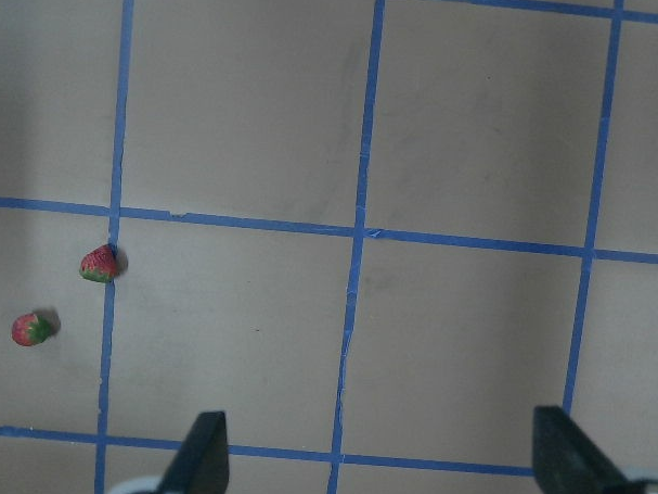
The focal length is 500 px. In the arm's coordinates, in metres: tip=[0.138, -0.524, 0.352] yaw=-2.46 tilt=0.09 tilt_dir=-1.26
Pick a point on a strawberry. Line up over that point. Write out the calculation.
Strawberry: at (97, 267)
Going straight down, the gripper lands at: (344, 289)
Error right in the picture ≈ -0.232 m
Error up in the picture ≈ 0.031 m
Picture right, in the arm's axes = (cos(yaw), sin(yaw)) = (cos(-2.46), sin(-2.46)) = (-0.777, -0.630)
Picture up, in the arm's axes = (-sin(yaw), cos(yaw)) = (0.630, -0.777)
Move = error right * picture right + error up * picture up = -0.232 * (-0.777, -0.630) + 0.031 * (0.630, -0.777) = (0.200, 0.122) m
Goal = tip + move = (0.138, -0.524) + (0.200, 0.122) = (0.338, -0.402) m
Length of the move = sqrt(0.200^2 + 0.122^2) = 0.234 m
Lined up already (within 0.02 m)? 0.234 >= 0.02, so no
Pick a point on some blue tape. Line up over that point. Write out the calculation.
Blue tape: at (571, 387)
Going straight down, the gripper lands at: (344, 289)
Error right in the picture ≈ 0.235 m
Error up in the picture ≈ -0.110 m
Picture right, in the arm's axes = (cos(yaw), sin(yaw)) = (cos(-2.46), sin(-2.46)) = (-0.777, -0.630)
Picture up, in the arm's axes = (-sin(yaw), cos(yaw)) = (0.630, -0.777)
Move = error right * picture right + error up * picture up = 0.235 * (-0.777, -0.630) + (-0.110) * (0.630, -0.777) = (-0.252, -0.063) m
Goal = tip + move = (0.138, -0.524) + (-0.252, -0.063) = (-0.114, -0.587) m
Length of the move = sqrt((-0.252)^2 + (-0.063)^2) = 0.260 m
Lined up already (within 0.02 m)? 0.260 >= 0.02, so no
